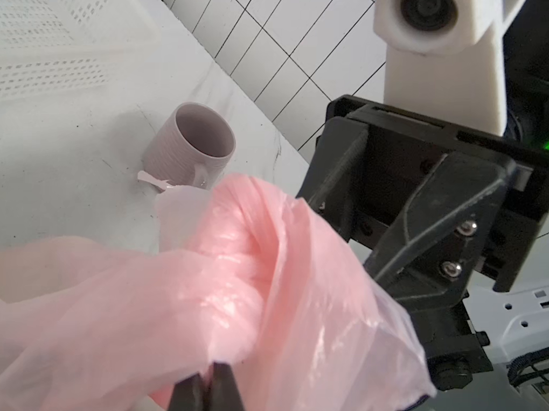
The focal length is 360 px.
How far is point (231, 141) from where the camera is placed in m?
0.463

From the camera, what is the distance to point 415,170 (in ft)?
0.578

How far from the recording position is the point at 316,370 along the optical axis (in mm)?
95

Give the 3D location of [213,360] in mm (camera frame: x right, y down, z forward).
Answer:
(-14, 32, 83)

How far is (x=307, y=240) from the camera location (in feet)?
0.340

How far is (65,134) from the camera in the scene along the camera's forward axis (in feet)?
1.318

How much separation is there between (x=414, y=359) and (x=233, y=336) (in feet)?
0.173

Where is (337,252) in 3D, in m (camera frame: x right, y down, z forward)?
(0.016, 0.011, 0.108)

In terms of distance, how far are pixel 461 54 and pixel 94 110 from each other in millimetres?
436

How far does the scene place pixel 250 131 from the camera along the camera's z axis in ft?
2.209

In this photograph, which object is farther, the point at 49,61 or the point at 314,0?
the point at 314,0

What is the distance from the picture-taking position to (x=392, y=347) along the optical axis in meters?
0.109

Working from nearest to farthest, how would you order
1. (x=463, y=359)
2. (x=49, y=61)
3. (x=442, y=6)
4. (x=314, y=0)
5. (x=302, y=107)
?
(x=442, y=6)
(x=49, y=61)
(x=463, y=359)
(x=314, y=0)
(x=302, y=107)

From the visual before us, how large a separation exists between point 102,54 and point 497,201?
417 mm

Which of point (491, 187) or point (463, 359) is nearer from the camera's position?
point (491, 187)

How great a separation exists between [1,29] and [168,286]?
0.527 m

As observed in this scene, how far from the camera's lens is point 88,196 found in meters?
0.385

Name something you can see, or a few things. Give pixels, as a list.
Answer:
- bag (108, 313)
